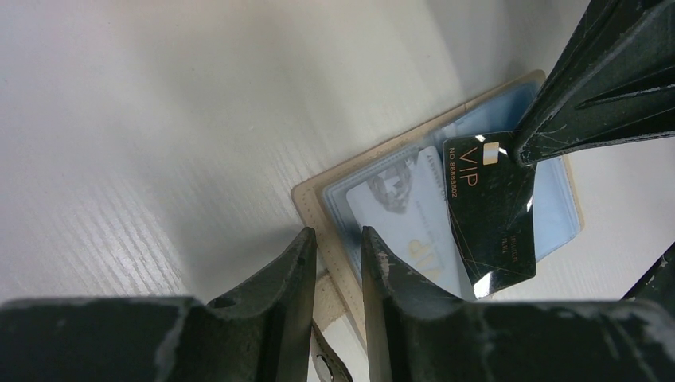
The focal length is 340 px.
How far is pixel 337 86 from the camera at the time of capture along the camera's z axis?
0.154 m

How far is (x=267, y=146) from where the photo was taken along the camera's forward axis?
0.470 ft

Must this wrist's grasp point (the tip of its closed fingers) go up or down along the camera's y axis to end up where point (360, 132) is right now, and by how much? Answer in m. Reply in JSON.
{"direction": "up", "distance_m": 0.046}

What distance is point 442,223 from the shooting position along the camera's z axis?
16.9cm

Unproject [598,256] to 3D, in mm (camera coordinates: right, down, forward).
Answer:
(171, 43, 228)

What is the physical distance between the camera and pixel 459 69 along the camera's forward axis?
0.589 feet

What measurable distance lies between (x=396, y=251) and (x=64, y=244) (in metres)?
0.128

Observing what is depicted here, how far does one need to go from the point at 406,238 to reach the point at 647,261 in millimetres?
214

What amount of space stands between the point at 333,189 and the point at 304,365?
73 mm

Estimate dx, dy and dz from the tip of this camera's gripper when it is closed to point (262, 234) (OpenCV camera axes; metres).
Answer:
(-0.032, -0.001, -0.006)

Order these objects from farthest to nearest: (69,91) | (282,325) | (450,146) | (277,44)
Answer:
(450,146)
(277,44)
(69,91)
(282,325)

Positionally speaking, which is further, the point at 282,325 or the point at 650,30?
the point at 650,30

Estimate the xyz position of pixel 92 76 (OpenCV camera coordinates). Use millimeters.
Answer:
(-88, -41, 120)

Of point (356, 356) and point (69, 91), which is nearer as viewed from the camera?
point (69, 91)

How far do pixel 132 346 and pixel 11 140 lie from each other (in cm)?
12.5

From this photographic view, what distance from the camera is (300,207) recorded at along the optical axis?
5.81 inches

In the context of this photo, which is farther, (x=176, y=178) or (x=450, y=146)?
(x=450, y=146)

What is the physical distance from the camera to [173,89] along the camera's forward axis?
0.130 meters

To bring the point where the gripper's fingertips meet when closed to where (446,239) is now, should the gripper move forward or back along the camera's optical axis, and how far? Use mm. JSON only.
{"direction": "forward", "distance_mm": 21}

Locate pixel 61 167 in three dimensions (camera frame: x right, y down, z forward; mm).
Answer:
(-97, -8, 117)

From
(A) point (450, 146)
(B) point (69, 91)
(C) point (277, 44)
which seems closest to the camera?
(B) point (69, 91)

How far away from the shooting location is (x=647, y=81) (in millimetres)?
138

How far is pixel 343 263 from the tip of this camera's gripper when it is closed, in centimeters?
1.5

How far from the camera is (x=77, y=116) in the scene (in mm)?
118

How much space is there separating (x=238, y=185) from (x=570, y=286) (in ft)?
0.699

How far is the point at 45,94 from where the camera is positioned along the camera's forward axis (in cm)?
11.5

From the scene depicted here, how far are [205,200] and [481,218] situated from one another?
0.431ft
